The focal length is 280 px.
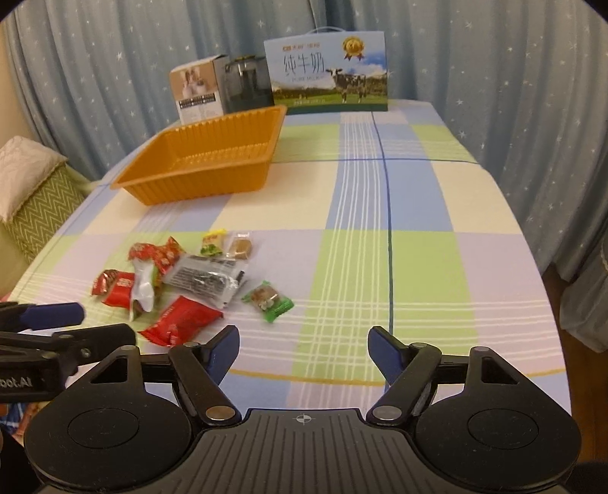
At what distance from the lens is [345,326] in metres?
0.233

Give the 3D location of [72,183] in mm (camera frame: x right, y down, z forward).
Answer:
(-1058, -362, 941)

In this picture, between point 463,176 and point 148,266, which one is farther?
point 463,176

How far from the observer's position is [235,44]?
2.288 feet

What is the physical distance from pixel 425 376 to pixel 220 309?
8.66 inches

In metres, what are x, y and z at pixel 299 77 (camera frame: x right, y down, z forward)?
(-0.011, -0.438, 0.569)

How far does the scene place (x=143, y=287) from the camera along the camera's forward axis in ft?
0.835

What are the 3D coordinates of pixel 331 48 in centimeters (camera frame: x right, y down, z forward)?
(6.4, -48.2, 50.6)

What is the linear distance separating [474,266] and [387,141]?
0.311 metres

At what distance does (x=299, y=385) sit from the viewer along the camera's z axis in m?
0.201

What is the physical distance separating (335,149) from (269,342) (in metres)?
0.359

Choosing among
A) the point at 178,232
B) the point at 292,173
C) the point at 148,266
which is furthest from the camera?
the point at 292,173

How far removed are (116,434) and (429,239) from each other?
309 mm

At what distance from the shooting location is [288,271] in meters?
0.286

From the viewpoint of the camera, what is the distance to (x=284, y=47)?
0.517 m

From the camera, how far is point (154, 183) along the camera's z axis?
1.224ft

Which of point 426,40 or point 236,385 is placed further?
point 426,40

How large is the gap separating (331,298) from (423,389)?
7.46 inches

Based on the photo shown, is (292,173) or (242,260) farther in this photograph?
(292,173)

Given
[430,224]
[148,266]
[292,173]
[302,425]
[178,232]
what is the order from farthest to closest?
[292,173]
[178,232]
[430,224]
[148,266]
[302,425]

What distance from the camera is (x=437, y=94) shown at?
0.684 metres

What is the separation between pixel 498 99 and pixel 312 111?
24.30 inches

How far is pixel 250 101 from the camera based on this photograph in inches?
24.33
